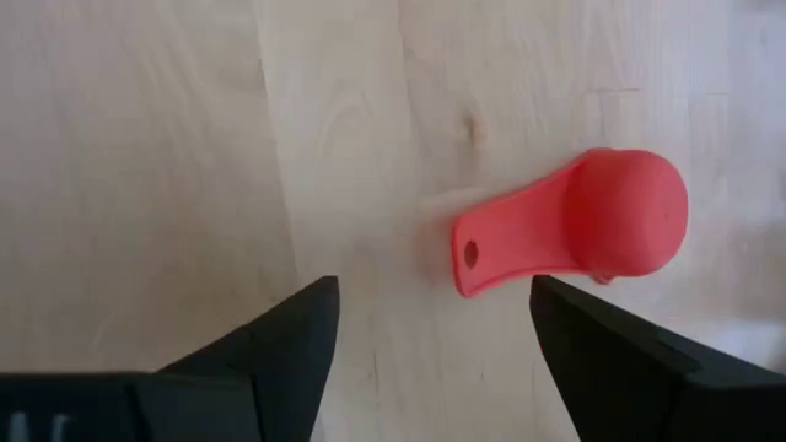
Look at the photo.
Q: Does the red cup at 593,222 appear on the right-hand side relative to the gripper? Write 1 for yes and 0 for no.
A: 1
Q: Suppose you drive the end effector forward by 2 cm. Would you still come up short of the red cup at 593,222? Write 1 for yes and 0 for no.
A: 1
